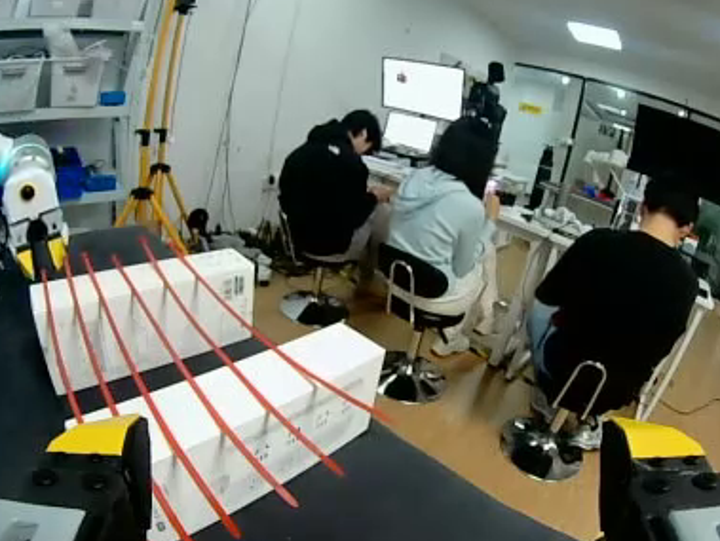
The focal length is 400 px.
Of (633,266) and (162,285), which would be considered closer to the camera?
(162,285)

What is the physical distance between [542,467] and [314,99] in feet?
9.702

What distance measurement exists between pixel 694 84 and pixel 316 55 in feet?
15.191

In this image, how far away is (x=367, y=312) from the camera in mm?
2353

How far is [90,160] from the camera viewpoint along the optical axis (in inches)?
74.55

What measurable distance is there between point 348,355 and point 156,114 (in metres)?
2.420

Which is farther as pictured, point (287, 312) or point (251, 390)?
point (287, 312)

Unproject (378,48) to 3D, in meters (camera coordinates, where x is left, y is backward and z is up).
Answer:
(-0.159, -3.291, 2.045)

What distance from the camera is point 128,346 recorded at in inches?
15.47

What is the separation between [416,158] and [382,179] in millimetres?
442

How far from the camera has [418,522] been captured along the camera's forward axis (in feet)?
1.012

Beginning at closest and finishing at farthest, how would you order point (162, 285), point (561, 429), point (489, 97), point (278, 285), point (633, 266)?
point (162, 285) < point (633, 266) < point (561, 429) < point (278, 285) < point (489, 97)

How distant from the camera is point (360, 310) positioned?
2357mm

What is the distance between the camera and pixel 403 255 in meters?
1.361

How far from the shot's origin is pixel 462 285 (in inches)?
56.69

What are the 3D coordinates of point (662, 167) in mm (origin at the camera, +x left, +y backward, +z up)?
(-1468, -1497, 485)

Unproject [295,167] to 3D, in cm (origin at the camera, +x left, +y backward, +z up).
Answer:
(28.7, -171.3, 45.0)

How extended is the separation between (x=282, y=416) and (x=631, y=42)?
4999 mm

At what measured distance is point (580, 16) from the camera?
310.9 cm

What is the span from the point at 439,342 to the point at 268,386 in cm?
184.2

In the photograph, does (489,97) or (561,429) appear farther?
(489,97)

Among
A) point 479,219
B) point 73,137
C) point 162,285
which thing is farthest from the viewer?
point 73,137

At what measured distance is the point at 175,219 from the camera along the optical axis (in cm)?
258.5
